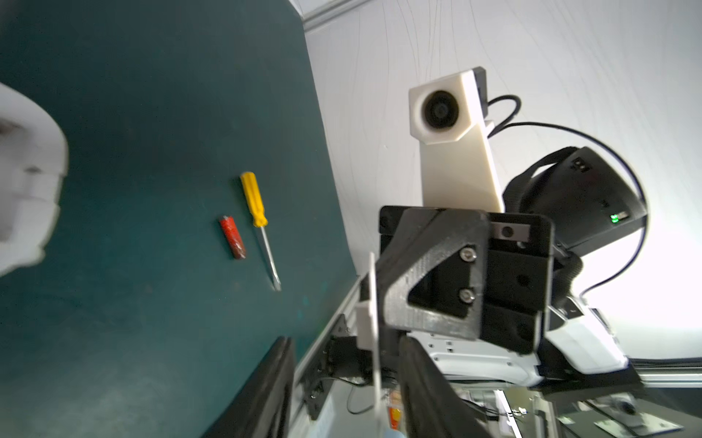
- Gripper needs to go left or right to reach the yellow-handled screwdriver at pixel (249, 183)?
- Left.
- distance camera the yellow-handled screwdriver
- Around 31.7 centimetres.
